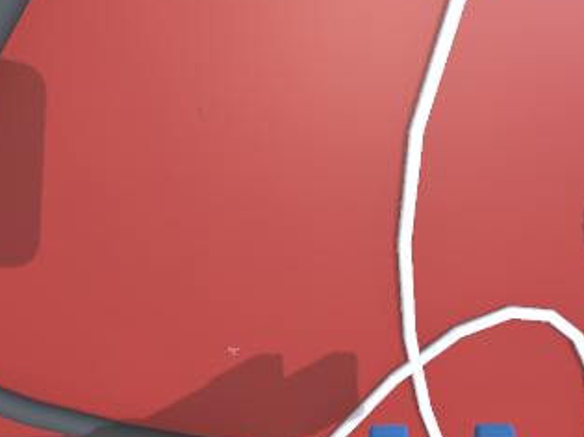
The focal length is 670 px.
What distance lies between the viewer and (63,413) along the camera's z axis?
0.183 metres

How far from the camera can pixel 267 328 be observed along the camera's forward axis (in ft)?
0.571

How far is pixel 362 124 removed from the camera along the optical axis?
0.499 feet

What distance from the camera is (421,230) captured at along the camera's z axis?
160 millimetres

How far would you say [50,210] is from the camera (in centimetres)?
16.6

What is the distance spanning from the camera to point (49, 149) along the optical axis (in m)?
0.160

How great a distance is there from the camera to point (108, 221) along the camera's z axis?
0.166m

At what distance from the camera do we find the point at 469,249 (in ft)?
0.529
